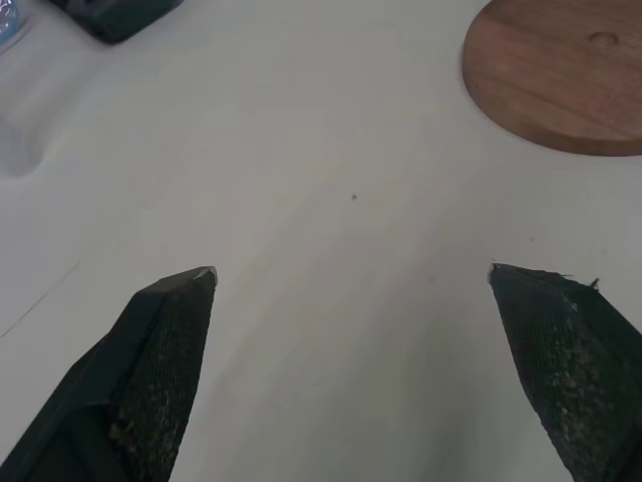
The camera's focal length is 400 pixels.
Operator: checking depth order, the spot at pixel (x=100, y=26) or the spot at pixel (x=471, y=44) nearer the camera?
Robot: the spot at pixel (x=471, y=44)
Operator: Ranking the spot at pixel (x=184, y=404) and the spot at pixel (x=579, y=79) by distance from the camera, which comes out farther?
Robot: the spot at pixel (x=579, y=79)
Operator: Tell me the distance from the viewpoint to the spot at pixel (x=551, y=286). (Unit: cm)
Robot: 7.7 cm
Operator: Judge whether the spot at pixel (x=531, y=368) lies more than 14 cm away from the camera.
Robot: no
Operator: Kindly provide the distance between the spot at pixel (x=100, y=26) and the spot at pixel (x=471, y=44). (Unit: cm)
Robot: 30.4 cm
